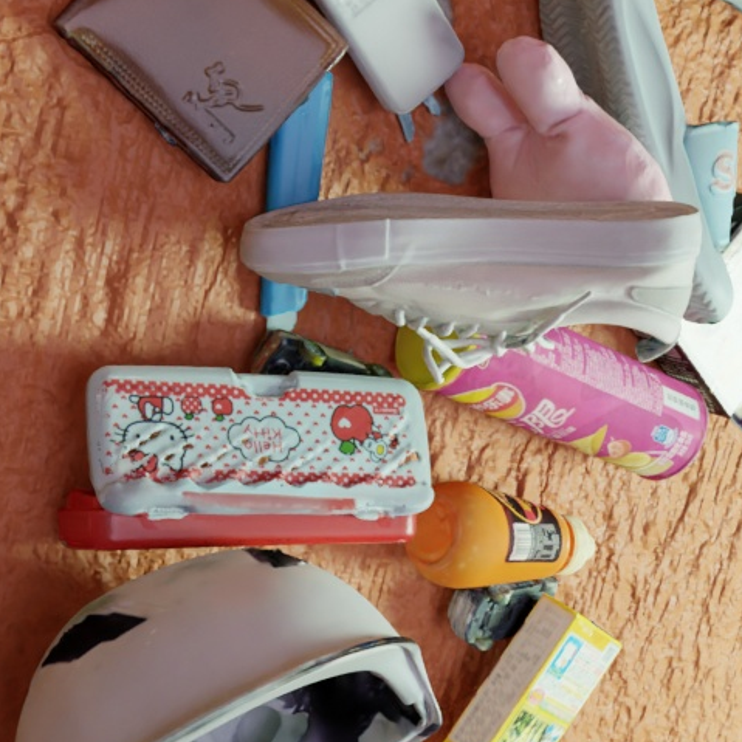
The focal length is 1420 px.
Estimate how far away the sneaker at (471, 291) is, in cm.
76.4
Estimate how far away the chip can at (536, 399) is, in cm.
88.5
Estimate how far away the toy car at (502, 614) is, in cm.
93.5
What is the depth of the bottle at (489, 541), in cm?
91.0
